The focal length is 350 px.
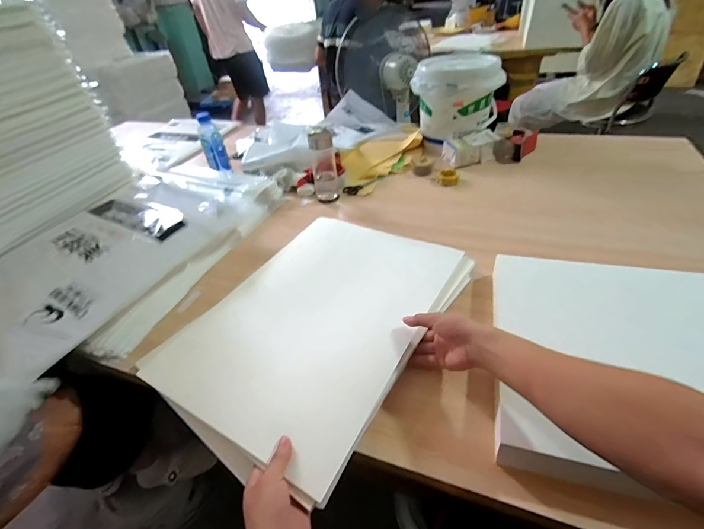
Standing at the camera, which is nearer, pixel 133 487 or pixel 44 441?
pixel 44 441

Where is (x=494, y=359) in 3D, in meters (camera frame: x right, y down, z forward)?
(0.176, 0.117, 0.432)

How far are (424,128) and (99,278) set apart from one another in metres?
1.00

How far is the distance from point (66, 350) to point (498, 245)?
0.84 metres

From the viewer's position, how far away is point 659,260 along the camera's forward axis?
27.77 inches

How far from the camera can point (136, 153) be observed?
1.42 meters

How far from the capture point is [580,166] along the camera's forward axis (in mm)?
1016

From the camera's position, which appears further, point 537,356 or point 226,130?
point 226,130

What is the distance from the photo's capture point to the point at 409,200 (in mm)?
963

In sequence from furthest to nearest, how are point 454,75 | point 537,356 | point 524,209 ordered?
point 454,75 > point 524,209 > point 537,356

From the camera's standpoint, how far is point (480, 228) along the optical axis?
0.85 meters

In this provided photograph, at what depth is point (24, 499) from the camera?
1.934 ft

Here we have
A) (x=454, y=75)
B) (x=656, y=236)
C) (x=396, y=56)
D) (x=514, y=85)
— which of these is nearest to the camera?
(x=656, y=236)

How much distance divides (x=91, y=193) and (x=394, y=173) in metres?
0.88

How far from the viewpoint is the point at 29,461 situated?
0.59 metres

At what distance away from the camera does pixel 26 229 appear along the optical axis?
0.83 metres

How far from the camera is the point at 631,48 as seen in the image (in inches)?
57.92

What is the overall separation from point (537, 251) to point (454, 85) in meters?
0.56

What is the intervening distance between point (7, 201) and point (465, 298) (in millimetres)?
1037

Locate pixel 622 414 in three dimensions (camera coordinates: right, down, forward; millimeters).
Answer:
(244, 135, 317)

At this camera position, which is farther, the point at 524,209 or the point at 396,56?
the point at 396,56

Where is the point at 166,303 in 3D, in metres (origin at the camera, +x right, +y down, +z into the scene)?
(-0.369, 0.077, 0.699)

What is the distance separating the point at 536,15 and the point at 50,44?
2.36m
